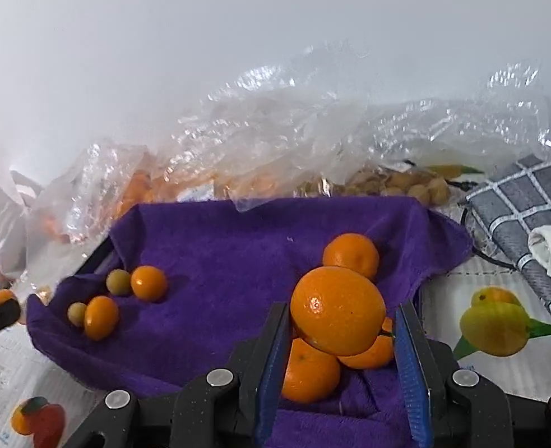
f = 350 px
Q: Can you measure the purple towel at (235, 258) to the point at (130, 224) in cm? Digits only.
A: 15.1
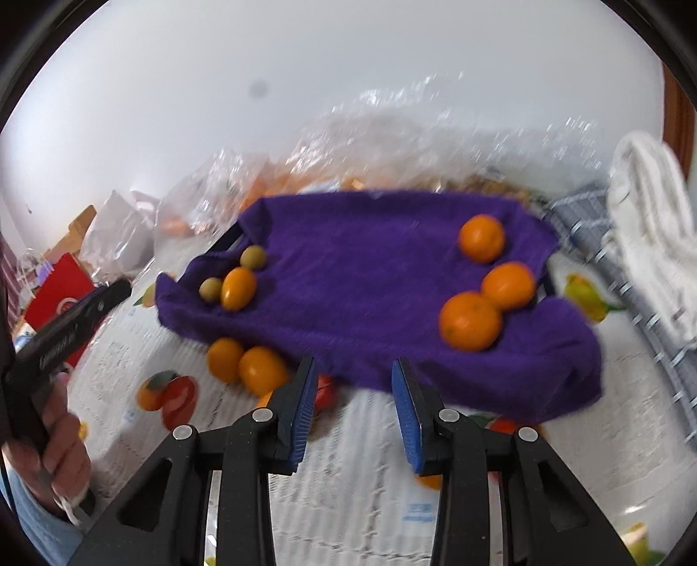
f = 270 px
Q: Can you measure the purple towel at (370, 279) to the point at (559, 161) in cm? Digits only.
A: 25.2
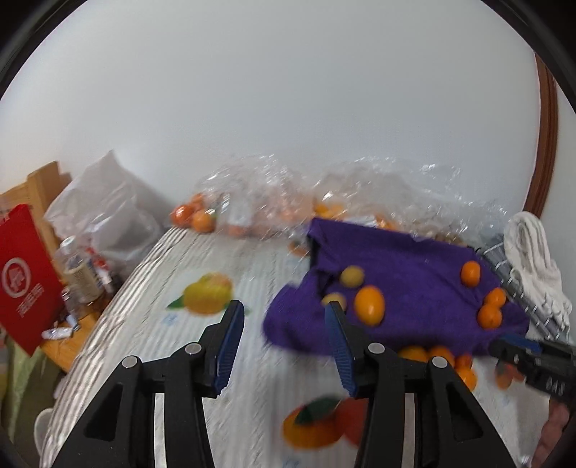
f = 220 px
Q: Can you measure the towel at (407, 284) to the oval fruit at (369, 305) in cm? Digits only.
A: 10.8
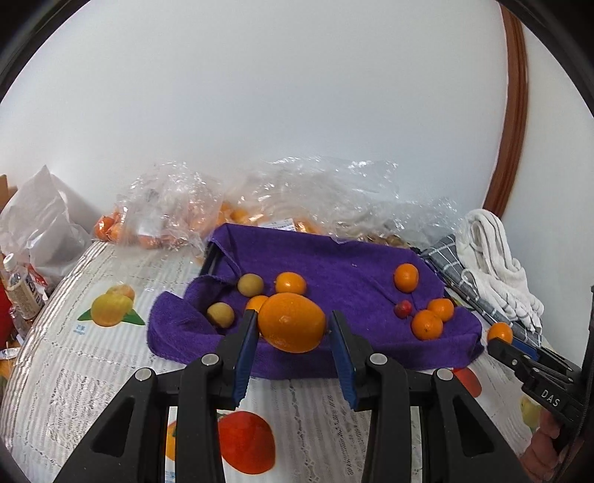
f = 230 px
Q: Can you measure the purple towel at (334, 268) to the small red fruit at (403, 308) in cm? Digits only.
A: 12.0
